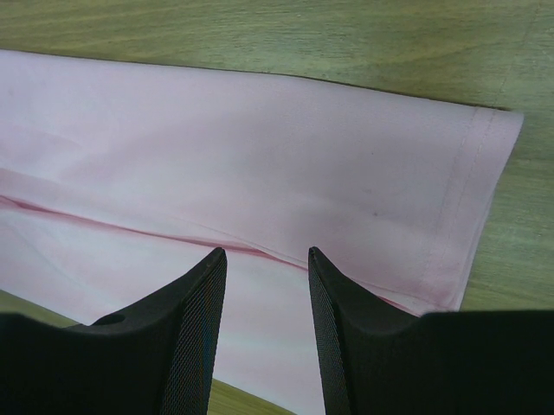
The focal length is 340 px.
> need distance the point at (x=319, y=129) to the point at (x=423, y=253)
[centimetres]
8.3 centimetres.
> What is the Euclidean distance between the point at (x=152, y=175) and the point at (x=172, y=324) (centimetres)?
16.7 centimetres.
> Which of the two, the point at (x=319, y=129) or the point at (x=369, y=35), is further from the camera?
The point at (x=319, y=129).
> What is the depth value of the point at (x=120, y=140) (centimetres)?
22.5 centimetres.
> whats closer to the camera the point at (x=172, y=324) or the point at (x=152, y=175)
The point at (x=172, y=324).
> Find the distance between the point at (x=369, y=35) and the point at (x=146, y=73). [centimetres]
12.8 centimetres.
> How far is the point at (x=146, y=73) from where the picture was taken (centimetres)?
19.9 centimetres.
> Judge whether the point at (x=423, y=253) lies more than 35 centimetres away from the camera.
No.
